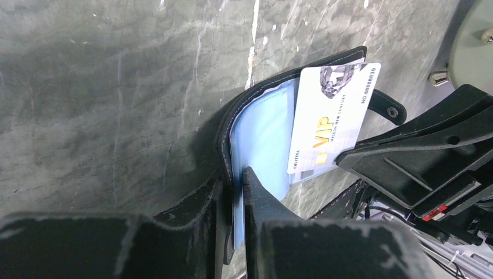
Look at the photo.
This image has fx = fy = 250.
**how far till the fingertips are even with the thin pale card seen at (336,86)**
Roughly 0.050 m ahead of the tips.

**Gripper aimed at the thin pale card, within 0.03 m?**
no

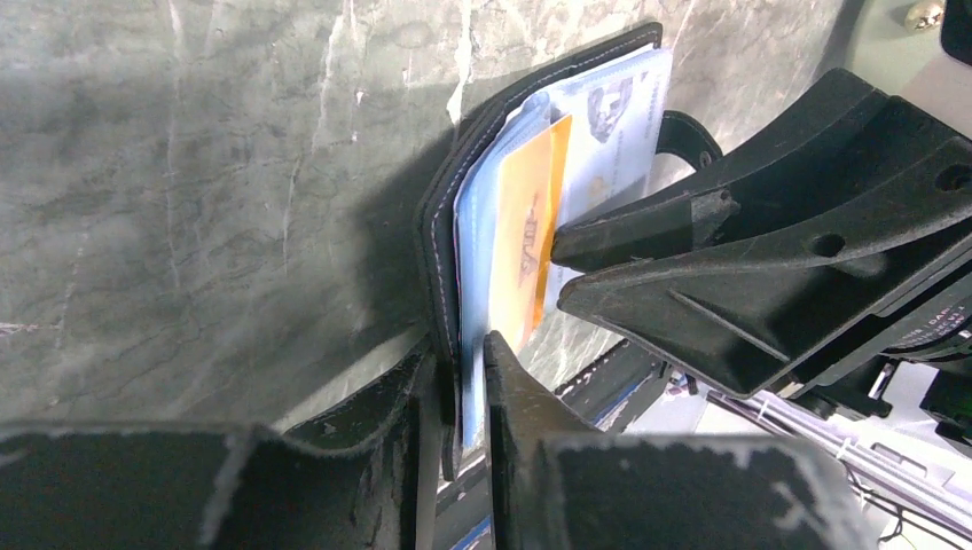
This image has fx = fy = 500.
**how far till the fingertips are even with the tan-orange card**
Roughly 0.038 m ahead of the tips.

